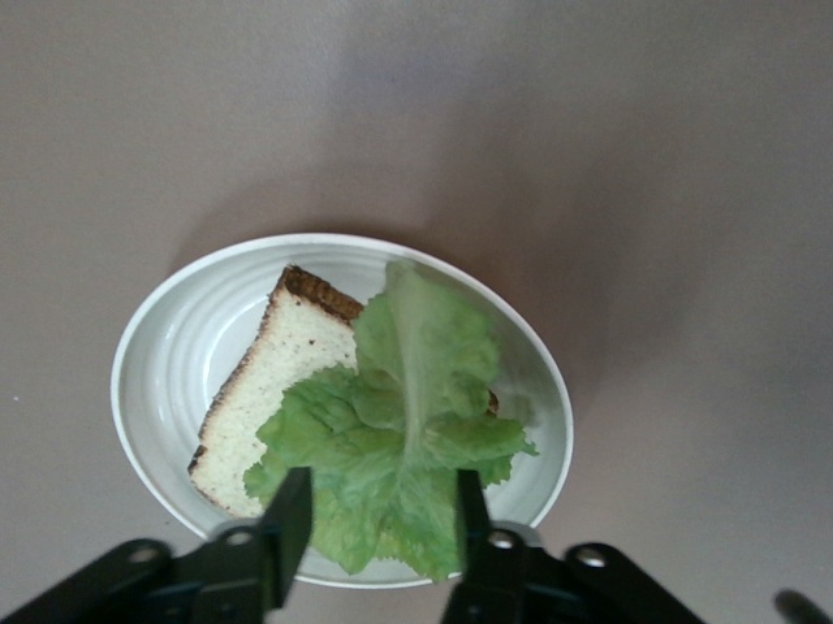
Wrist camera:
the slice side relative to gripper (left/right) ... left
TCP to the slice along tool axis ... 57 mm
